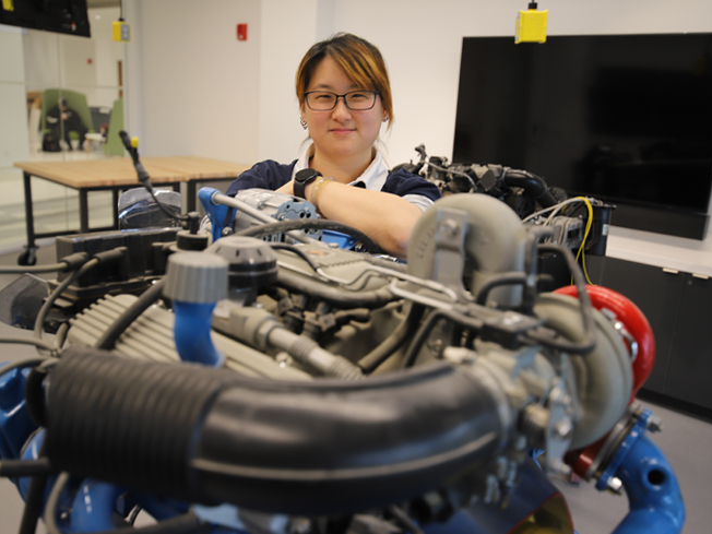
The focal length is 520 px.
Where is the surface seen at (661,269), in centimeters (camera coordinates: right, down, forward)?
(124, 1, 212)

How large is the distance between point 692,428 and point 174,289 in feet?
7.62

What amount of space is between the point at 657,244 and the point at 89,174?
125 inches

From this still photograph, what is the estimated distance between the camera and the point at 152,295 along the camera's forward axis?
515mm

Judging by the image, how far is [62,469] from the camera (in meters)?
0.37

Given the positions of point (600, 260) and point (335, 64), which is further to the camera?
point (600, 260)

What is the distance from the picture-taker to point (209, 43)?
4.34 meters

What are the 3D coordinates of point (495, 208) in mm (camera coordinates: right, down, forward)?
(132, -56, 495)

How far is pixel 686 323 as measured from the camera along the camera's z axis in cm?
209

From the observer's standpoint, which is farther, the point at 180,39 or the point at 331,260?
the point at 180,39

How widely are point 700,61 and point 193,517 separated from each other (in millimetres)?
2650

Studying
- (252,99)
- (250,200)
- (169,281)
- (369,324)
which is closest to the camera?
(169,281)

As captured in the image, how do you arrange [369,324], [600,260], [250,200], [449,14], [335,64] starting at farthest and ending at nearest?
[449,14] > [600,260] > [335,64] > [250,200] > [369,324]

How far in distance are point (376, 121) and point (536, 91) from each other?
70.2 inches

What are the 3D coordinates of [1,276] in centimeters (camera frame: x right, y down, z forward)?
(-232, 6, 343)

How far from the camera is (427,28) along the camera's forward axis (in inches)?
126

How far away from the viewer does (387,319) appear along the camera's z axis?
22.2 inches

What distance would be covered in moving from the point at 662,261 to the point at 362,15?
2.47 m

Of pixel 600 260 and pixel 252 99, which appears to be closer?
pixel 600 260

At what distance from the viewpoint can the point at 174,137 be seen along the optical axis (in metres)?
4.84

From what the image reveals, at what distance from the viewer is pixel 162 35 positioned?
466cm

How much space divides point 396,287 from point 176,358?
0.71ft

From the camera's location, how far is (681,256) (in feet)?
7.09
